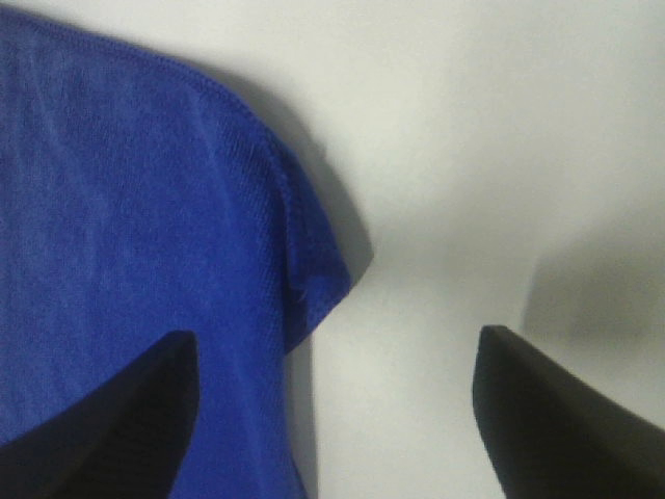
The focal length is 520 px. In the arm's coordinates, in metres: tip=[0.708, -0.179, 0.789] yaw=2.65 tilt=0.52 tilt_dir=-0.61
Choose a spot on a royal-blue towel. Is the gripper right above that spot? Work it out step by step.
Royal-blue towel: pixel (158, 213)
Going straight down, the gripper lands at: (403, 296)
Gap right in the picture ≈ -0.094 m
Gap up in the picture ≈ 0.014 m
Picture right, in the arm's axes = (cos(yaw), sin(yaw)) = (cos(2.65), sin(2.65)) = (-0.882, 0.472)
Picture up, in the arm's axes = (-sin(yaw), cos(yaw)) = (-0.472, -0.882)
Move = gap right × picture right + gap up × picture up = -0.094 × (-0.882, 0.472) + 0.014 × (-0.472, -0.882) = (0.076, -0.057) m
New position = tip + move = (0.708, -0.179) + (0.076, -0.057) = (0.784, -0.236) m
Length of the move = √(0.076² + (-0.057)²) = 0.095 m
Lined up (within 0.02 m)? 0.095 ≥ 0.02, so no
